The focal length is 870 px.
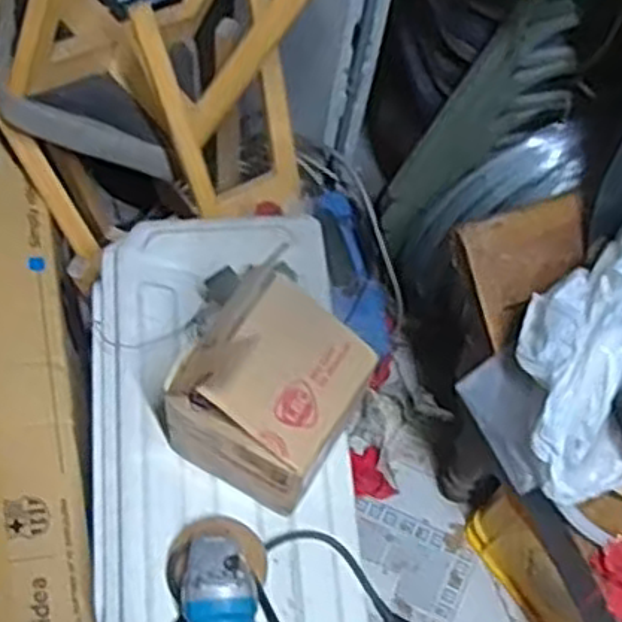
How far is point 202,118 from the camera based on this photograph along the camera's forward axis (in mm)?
1209

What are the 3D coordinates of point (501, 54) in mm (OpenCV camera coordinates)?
(240, -320, 1221)

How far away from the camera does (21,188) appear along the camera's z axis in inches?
51.18

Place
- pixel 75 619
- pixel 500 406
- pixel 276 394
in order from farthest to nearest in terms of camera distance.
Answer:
pixel 500 406 > pixel 75 619 > pixel 276 394

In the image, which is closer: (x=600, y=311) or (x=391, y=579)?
(x=600, y=311)

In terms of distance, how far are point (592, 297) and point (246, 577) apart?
0.506m

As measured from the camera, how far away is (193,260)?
3.433 ft

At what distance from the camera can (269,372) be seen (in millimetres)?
816

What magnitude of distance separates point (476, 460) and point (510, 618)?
0.317 m

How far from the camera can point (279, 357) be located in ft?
2.703

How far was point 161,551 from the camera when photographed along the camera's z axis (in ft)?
2.915

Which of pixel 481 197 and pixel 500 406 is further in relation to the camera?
pixel 481 197

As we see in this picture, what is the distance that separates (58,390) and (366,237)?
63.4 cm

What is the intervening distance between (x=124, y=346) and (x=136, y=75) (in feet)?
1.566

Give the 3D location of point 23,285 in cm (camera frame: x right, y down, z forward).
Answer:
(-41.4, -3.5, 123.2)

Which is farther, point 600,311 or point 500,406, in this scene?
point 500,406

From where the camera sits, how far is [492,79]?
125.5cm

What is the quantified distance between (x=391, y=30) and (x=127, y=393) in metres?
0.788

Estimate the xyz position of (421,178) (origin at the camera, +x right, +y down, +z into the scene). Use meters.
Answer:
(0.160, -0.190, 1.374)

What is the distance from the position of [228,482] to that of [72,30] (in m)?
0.674

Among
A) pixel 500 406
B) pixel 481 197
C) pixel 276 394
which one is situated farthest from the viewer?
pixel 481 197

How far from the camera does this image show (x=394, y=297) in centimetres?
156.2

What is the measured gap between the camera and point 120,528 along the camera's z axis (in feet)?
3.010
